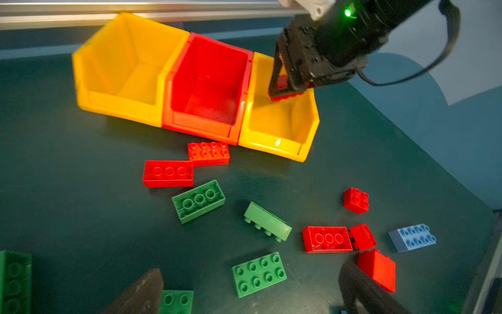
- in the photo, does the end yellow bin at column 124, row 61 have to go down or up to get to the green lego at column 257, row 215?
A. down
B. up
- A
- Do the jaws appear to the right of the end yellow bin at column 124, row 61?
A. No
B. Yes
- B
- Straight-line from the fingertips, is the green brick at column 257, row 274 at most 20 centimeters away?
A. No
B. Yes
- B
